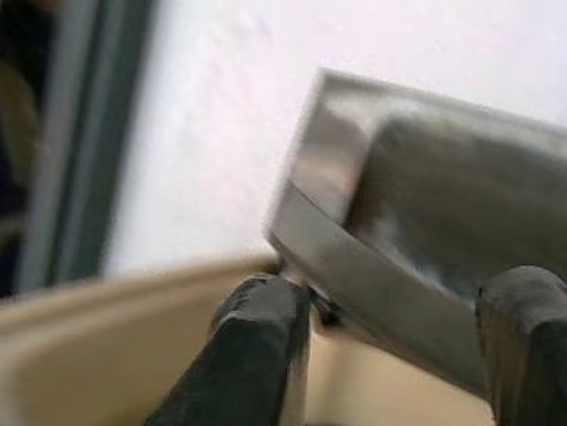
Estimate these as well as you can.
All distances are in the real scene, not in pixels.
[request] distance between the point at <420, 350> and the point at <82, 226>? A rough figure will do. Tell me briefly.
[reply] roughly 54cm
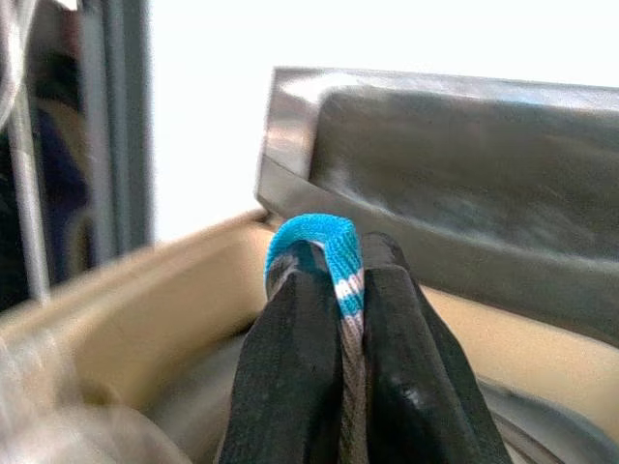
[request] distance between the point at <112, 161> and the point at <320, 301>? A rough figure will do. Tell me briefly.
[reply] roughly 70cm
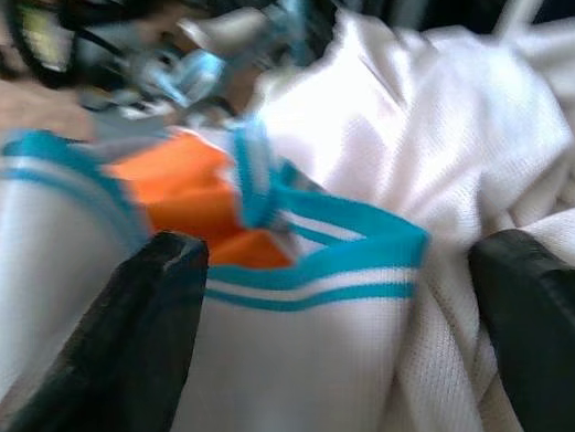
[request] distance between the point at <340, 381> and the point at <333, 232>? A rough figure will do. Tell me briefly.
[reply] roughly 4cm
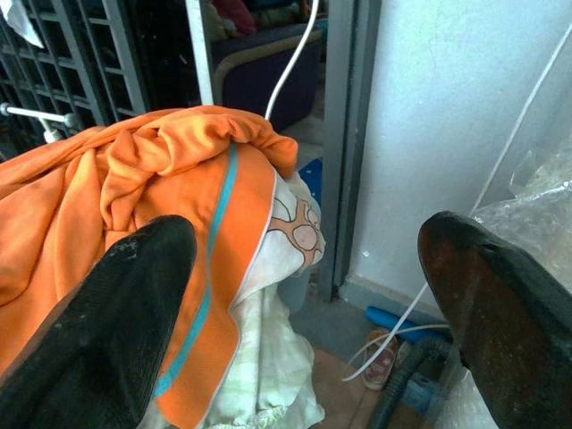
[request] distance between the point at <269, 194> and the point at <351, 380>? A rough figure will do. Tell me briefly.
[reply] roughly 75cm
